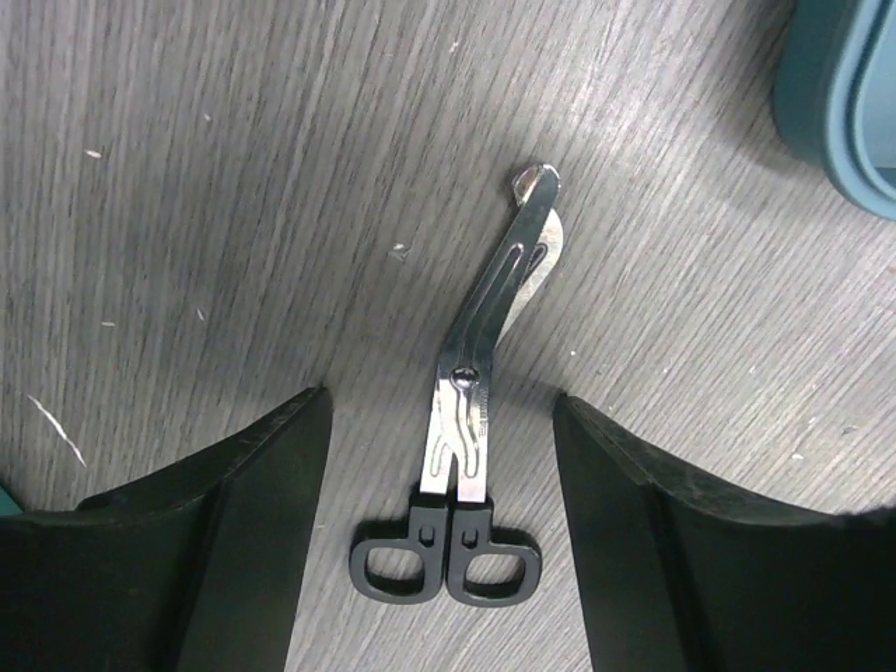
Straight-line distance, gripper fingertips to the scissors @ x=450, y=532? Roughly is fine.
That's about 5 centimeters.
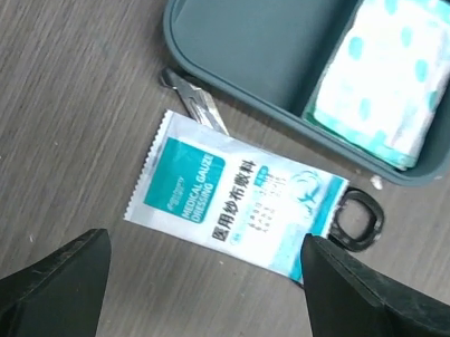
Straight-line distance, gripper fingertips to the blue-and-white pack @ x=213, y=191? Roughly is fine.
That's about 7 centimeters.
